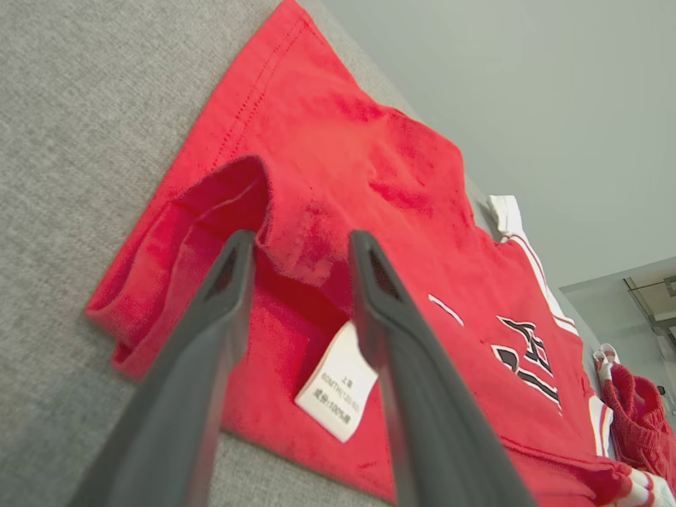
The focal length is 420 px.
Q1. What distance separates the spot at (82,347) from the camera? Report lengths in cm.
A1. Roughly 9.6 centimeters from the viewpoint.

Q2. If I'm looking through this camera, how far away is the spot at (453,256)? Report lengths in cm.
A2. The camera is 25.4 centimeters from the spot at (453,256).

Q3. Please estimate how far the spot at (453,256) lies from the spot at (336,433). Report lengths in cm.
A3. It's about 14.3 centimeters.

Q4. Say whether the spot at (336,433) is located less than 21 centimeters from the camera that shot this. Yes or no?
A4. Yes

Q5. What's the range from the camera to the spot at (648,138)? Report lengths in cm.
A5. Roughly 66.1 centimeters.

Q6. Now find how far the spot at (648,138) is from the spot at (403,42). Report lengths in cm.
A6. roughly 39.8 centimeters

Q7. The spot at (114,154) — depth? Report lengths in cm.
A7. It's 11.4 centimeters away.

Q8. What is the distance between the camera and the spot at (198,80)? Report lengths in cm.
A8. I'd say 14.8 centimeters.

